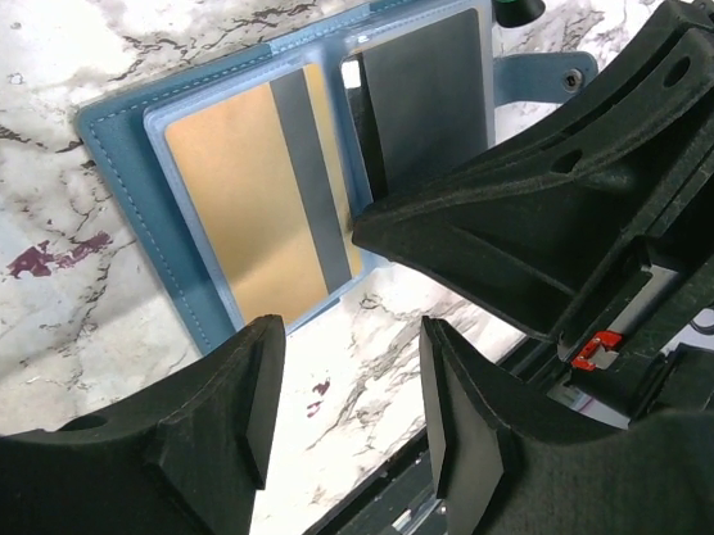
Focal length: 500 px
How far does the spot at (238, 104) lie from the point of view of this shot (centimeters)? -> 14.5 cm.
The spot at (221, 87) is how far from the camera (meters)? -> 0.141 m.
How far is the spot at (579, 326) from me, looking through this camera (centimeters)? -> 16.1 cm.
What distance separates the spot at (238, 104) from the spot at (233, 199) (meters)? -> 0.028 m.
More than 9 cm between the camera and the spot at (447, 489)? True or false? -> True.
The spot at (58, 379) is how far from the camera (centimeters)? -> 15.4 cm.
